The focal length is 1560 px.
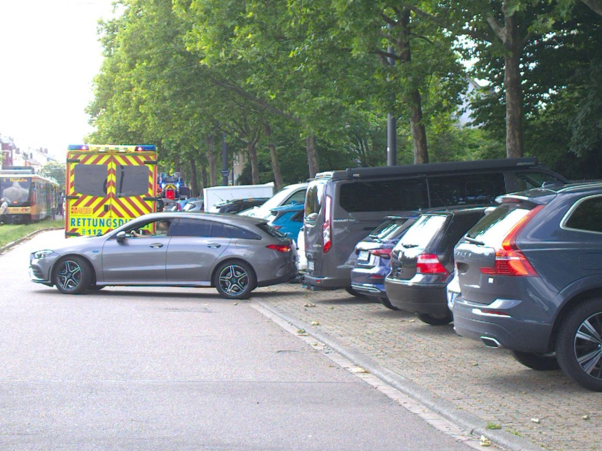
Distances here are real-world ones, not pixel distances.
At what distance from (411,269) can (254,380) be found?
4798mm

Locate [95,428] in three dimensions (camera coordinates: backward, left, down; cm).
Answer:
(-1070, 141, 139)

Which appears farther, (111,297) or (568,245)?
(111,297)

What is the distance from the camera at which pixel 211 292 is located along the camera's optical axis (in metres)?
27.4

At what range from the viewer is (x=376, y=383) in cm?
1385

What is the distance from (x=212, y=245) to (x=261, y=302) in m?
1.54

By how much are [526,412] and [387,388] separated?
82.1 inches

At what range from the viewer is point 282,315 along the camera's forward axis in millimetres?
22183

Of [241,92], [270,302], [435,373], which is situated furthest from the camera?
[241,92]

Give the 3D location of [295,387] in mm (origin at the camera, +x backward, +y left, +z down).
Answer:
(-13331, 44, 1380)

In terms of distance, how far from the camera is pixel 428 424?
1130 cm

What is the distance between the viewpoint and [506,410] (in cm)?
1176

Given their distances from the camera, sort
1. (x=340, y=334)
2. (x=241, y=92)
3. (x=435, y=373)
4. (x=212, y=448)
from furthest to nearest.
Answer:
1. (x=241, y=92)
2. (x=340, y=334)
3. (x=435, y=373)
4. (x=212, y=448)

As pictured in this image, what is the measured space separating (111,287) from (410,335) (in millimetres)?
10782

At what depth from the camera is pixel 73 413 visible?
1146 centimetres

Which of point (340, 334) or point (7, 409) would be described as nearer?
point (7, 409)

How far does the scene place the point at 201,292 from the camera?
27357mm

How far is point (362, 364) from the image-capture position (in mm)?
15684

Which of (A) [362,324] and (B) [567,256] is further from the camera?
(A) [362,324]

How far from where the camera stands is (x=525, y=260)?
1228 cm

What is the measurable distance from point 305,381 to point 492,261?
231 cm

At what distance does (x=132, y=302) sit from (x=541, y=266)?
12853 millimetres

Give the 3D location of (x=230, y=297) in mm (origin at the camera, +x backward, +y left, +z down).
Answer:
(-26353, 1192, 1207)
